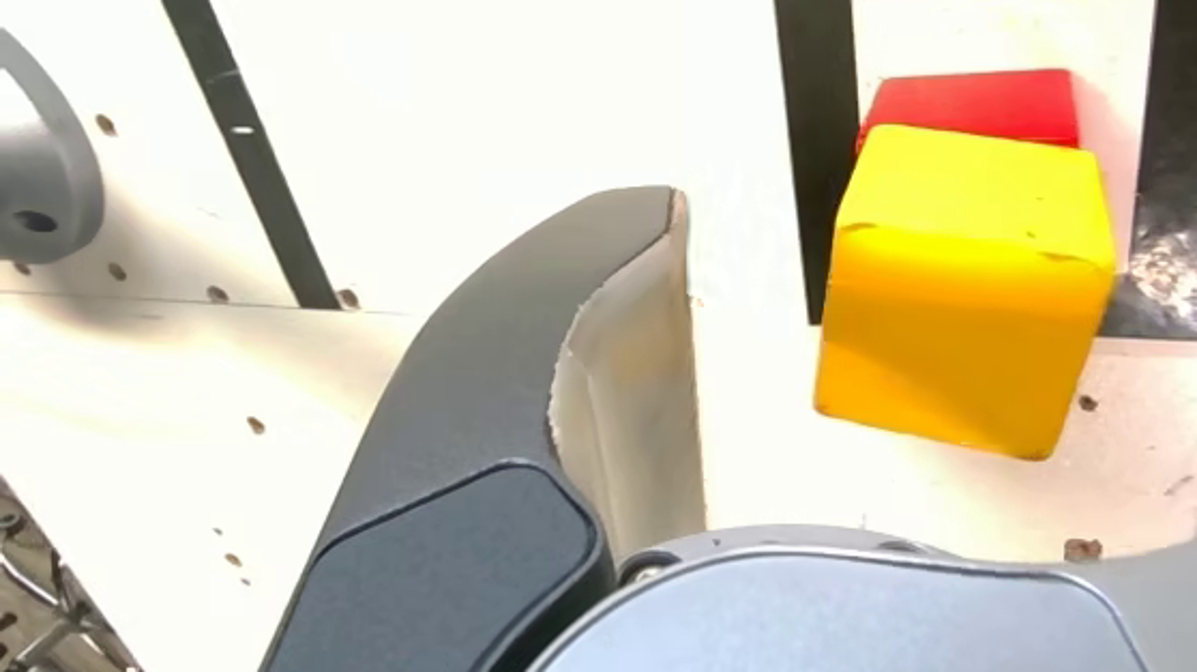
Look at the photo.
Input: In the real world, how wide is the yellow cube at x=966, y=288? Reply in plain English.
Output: My estimate is 3.9 centimeters.
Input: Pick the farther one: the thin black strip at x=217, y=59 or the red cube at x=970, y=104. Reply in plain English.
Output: The thin black strip, I'd say.
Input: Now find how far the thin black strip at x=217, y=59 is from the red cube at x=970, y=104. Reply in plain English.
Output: ~22.4 centimeters
